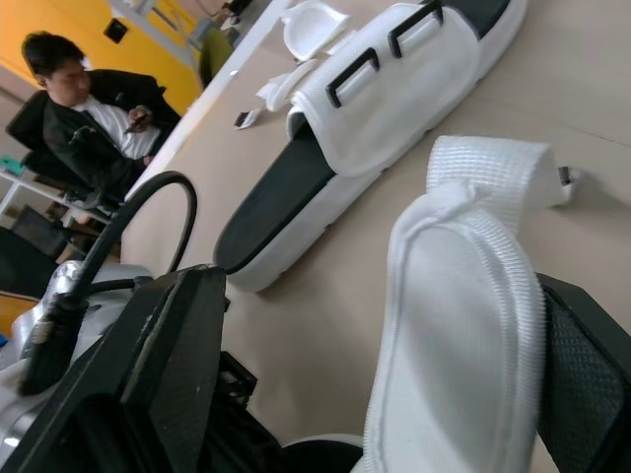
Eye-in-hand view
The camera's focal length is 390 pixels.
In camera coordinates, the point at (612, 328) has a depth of 0.06m.
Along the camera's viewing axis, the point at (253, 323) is 0.26m out.
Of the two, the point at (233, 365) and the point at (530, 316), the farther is the point at (233, 365).
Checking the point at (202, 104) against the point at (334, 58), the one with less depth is the point at (334, 58).
